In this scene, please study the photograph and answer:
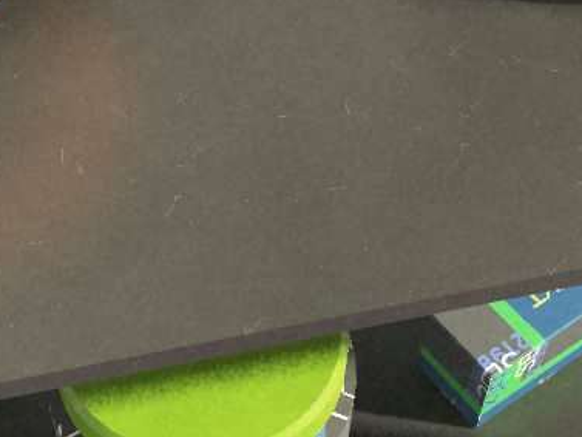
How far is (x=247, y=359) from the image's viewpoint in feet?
1.109

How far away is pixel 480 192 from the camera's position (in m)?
0.247

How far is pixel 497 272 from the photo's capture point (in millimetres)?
236

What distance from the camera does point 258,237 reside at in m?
0.239

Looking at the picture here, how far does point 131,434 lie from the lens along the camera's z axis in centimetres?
32.4
